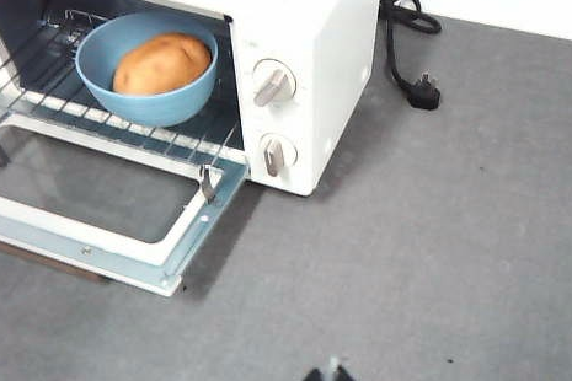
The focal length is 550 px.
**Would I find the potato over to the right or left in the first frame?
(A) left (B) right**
(A) left

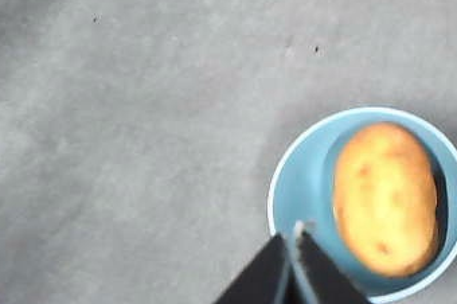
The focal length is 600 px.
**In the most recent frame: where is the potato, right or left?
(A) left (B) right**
(B) right

